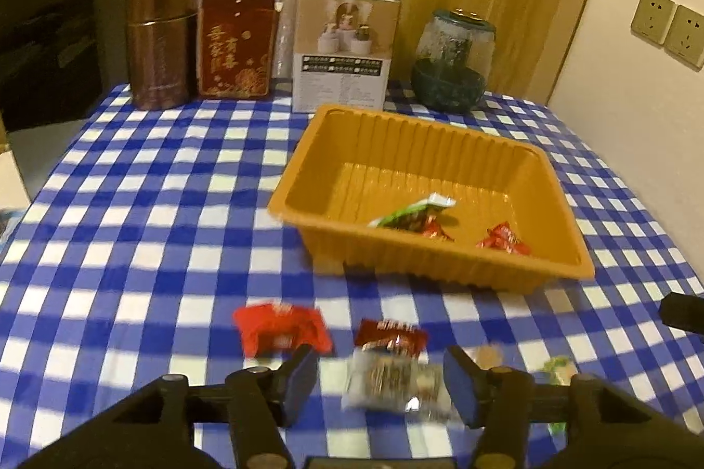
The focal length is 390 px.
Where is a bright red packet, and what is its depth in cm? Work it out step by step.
Position in the image: (282, 328)
Endpoints: (281, 303), (284, 351)
Size in the image = sqrt((284 - 281)**2 + (351 - 303)**2) = 48 px
True size ~ 3.5 cm
Distance = focal length * true size / size in the image = 390 * 3.5 / 48 = 28.4 cm
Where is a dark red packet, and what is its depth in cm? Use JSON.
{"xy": [391, 338], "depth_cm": 29.0}
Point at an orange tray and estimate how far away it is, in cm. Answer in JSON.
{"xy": [297, 190], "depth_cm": 32.2}
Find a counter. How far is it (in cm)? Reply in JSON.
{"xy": [131, 221], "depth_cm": 32.9}
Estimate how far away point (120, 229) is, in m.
0.318
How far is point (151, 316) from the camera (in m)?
0.266
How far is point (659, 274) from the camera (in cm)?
42.0
